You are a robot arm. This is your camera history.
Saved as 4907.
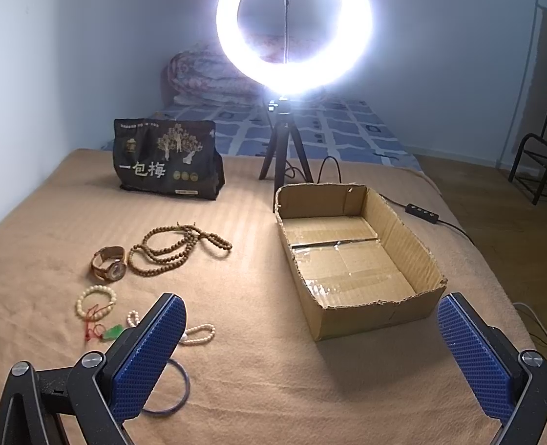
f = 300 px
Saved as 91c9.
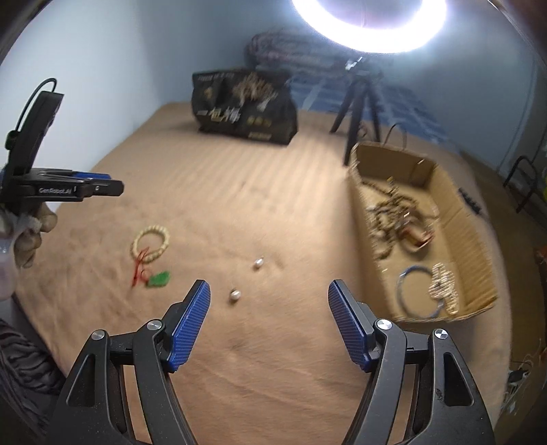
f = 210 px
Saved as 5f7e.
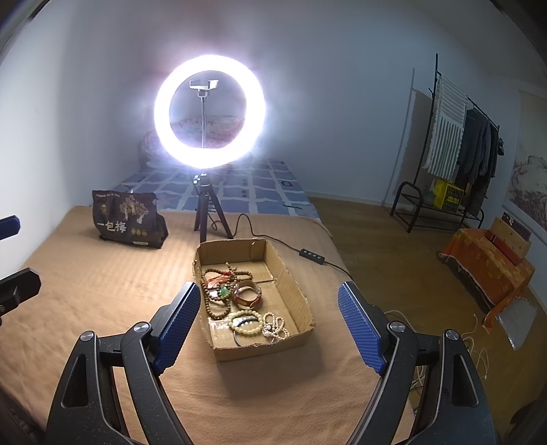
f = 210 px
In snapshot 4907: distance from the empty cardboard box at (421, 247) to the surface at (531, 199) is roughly 1.69 meters
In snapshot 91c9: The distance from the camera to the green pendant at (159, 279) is 0.22 meters.
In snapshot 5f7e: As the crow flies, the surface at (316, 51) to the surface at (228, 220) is 1.57 meters.
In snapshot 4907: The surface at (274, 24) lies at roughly 0.43 meters from the camera.
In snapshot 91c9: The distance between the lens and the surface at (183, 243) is 0.25 meters.
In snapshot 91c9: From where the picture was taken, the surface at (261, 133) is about 0.38 meters away.
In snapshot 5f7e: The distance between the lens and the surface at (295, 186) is 1.11 meters.
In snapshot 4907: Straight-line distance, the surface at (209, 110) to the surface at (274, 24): 0.79 meters.
